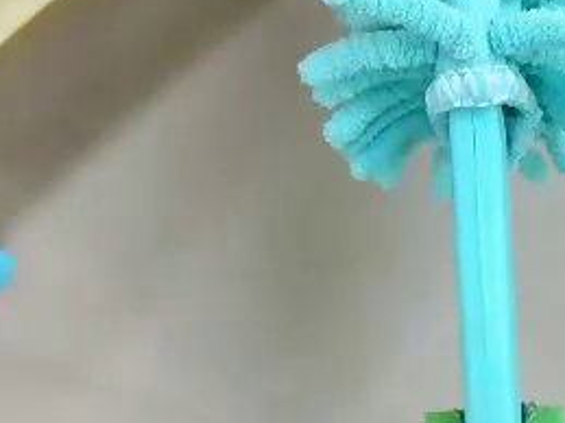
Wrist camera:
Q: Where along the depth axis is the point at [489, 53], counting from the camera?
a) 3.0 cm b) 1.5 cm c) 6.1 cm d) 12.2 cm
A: d
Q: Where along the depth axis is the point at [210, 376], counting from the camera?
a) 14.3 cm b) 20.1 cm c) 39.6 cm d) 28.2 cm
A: c
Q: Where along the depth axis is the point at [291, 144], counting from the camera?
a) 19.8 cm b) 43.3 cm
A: b
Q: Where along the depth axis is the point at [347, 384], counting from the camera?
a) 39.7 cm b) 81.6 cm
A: a
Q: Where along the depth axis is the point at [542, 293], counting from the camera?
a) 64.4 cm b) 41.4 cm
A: b
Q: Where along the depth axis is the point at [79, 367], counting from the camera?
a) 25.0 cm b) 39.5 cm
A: b
